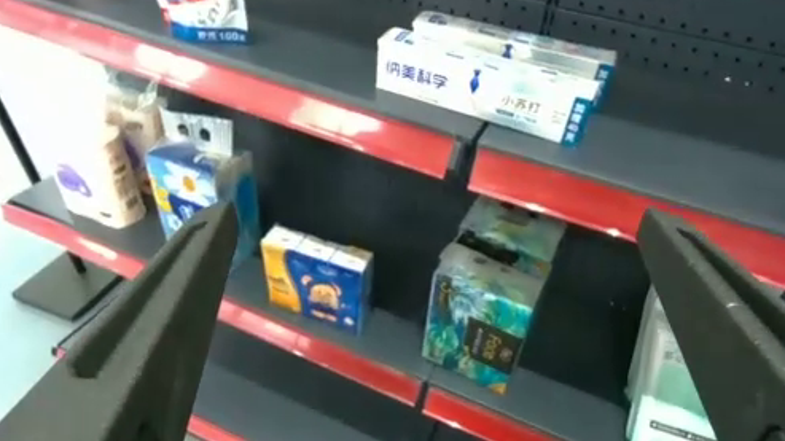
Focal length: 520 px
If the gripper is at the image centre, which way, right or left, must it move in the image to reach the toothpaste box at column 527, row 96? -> right
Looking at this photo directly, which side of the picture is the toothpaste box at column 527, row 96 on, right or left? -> right
